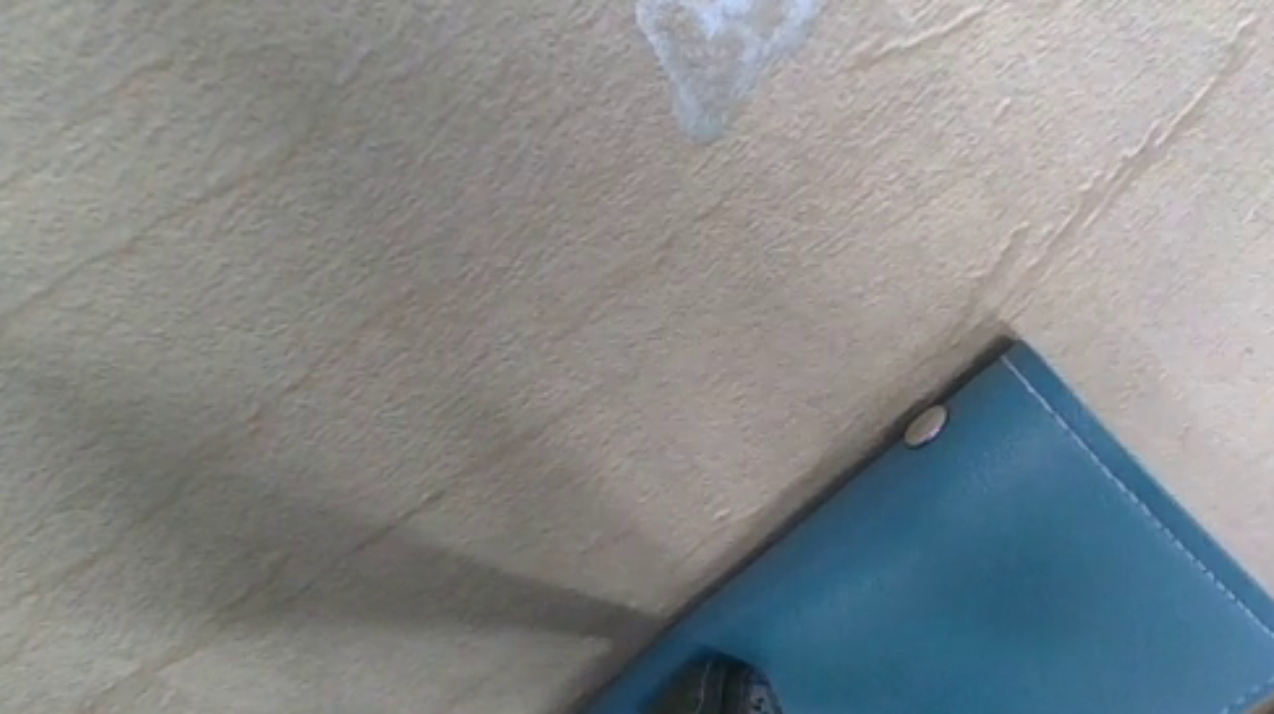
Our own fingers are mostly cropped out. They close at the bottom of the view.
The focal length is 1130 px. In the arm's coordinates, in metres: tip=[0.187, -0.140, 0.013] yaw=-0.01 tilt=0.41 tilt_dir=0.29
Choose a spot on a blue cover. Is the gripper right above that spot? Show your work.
Blue cover: at (998, 613)
Going straight down, the gripper lands at: (696, 637)
Gap right in the image ≈ 0.038 m
Gap up in the image ≈ 0.004 m
Image right, in the arm's axes = (cos(yaw), sin(yaw)) = (cos(-0.01), sin(-0.01)) = (1.000, -0.010)
Image up, in the arm's axes = (-sin(yaw), cos(yaw)) = (0.010, 1.000)
Move = gap right · image right + gap up · image up = 0.038 · (1.000, -0.010) + 0.004 · (0.010, 1.000) = (0.038, 0.004) m
Target = tip + move = (0.187, -0.140) + (0.038, 0.004) = (0.225, -0.136) m
Distance to move = √(0.038² + 0.004²) = 0.038 m
Lined up (within 0.02 m)? 0.038 ≥ 0.02, so no
